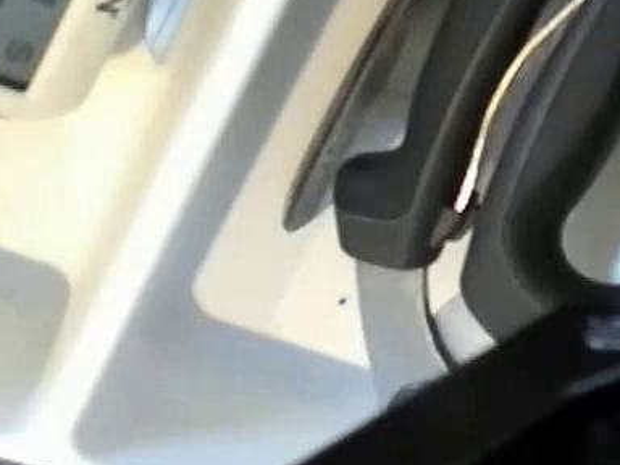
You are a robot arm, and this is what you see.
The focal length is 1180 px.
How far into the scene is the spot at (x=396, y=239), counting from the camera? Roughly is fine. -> Looks like 0.24 m.
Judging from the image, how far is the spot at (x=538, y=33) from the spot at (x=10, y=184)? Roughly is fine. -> Best guess: 0.13 m.
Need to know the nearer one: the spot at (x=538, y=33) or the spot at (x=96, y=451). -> The spot at (x=538, y=33), I think.
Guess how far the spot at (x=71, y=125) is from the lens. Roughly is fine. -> It's about 0.28 m away.
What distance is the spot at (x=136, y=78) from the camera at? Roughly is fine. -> That's 0.27 m.
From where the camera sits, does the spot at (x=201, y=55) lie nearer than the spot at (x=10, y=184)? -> Yes.
